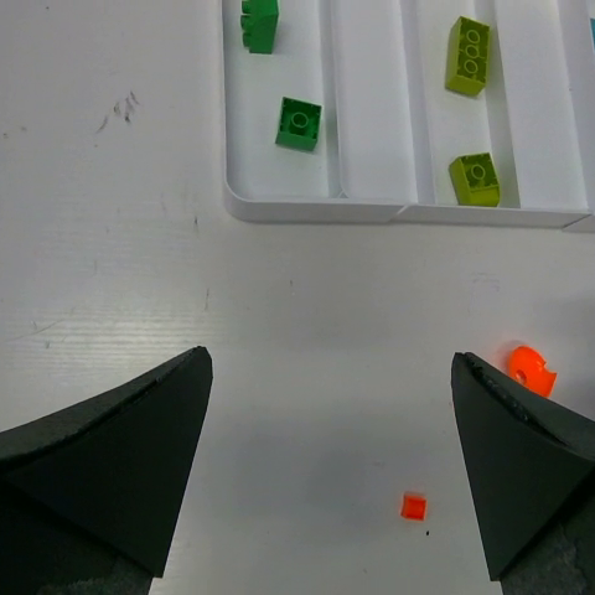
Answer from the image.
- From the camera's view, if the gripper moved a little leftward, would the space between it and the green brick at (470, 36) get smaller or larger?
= larger
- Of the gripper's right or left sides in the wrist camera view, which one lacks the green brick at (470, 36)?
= left
